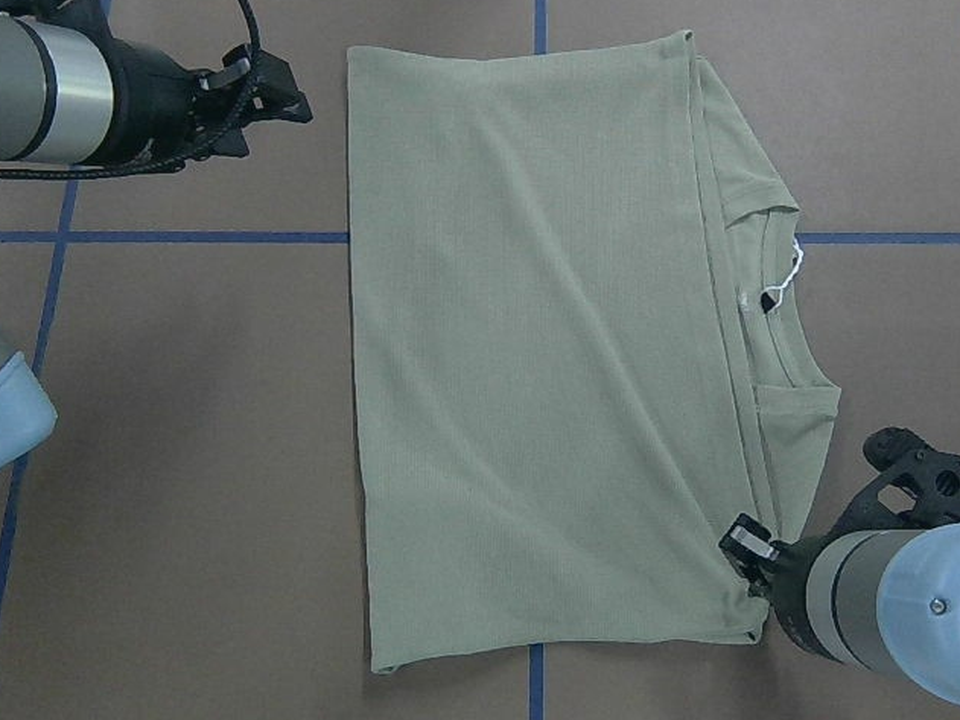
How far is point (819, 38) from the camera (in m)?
0.977
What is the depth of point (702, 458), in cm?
82.7
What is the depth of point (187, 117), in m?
0.638
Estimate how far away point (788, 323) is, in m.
0.868
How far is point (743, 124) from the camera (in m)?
0.931
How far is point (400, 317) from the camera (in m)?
0.856
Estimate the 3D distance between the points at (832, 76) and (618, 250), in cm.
26.6
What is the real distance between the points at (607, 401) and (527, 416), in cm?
6.5
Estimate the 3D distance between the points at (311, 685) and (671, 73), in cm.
58.5
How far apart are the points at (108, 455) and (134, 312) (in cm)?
12.1
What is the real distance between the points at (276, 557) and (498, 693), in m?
0.195
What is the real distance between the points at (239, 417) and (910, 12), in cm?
69.7
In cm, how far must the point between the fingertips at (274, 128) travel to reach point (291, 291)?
16.2
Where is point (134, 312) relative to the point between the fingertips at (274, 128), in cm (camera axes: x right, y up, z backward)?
-14.2, -12.8, -10.1
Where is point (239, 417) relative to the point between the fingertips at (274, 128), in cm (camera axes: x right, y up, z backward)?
-4.8, -21.2, -7.5
